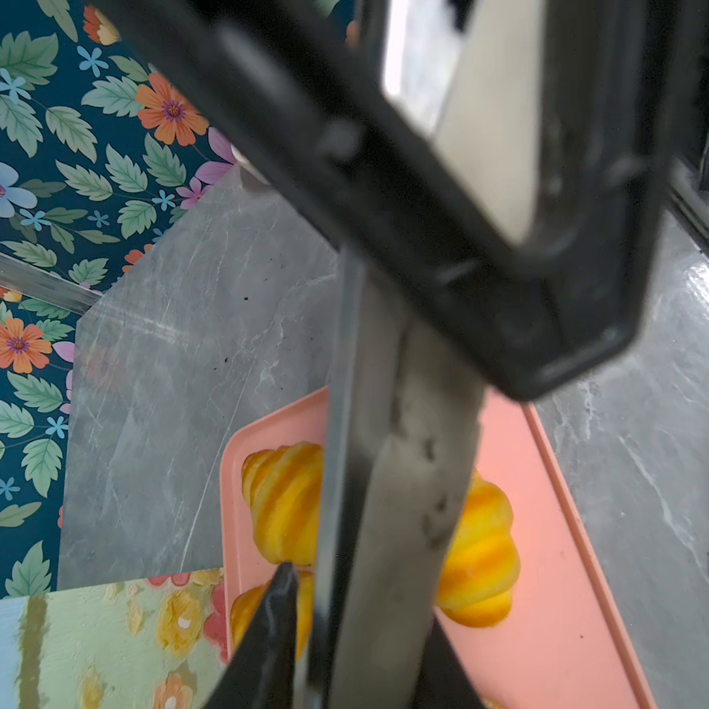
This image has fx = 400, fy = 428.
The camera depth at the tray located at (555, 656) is 205 millimeters.
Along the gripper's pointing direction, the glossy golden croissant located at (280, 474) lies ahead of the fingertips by 155 millimeters.
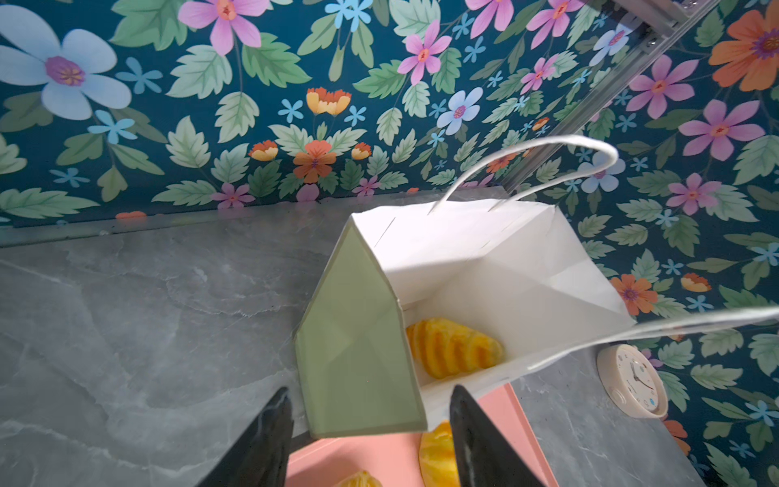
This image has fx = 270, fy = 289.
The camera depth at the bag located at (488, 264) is 317 millimeters.
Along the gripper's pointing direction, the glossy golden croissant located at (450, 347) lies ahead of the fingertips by 181 millimeters.
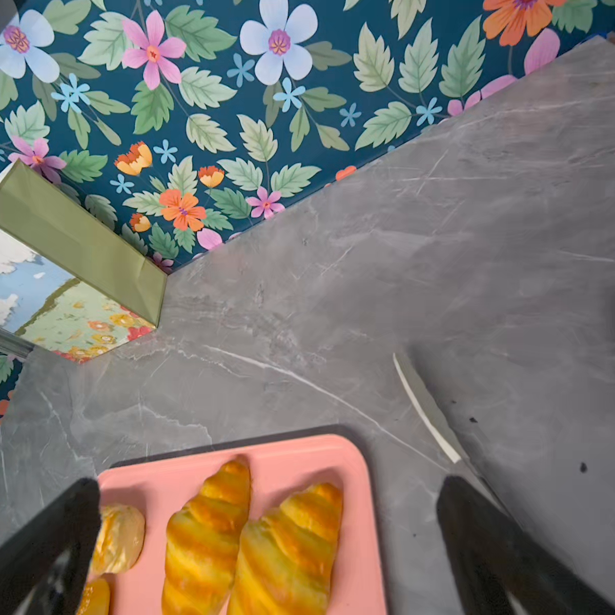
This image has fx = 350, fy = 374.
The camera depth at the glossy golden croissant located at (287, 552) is 255 millimeters.
